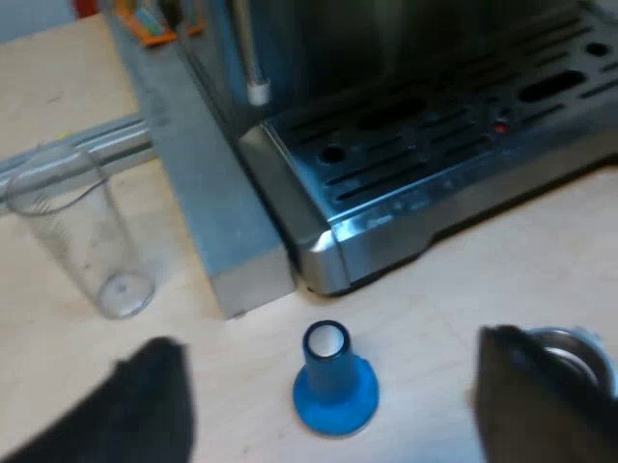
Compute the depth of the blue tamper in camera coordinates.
0.304 meters

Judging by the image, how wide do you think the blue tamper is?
0.047 meters

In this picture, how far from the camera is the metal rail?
0.485 meters

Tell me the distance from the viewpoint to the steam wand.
0.389 meters

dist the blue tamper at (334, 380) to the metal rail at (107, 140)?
0.301 meters

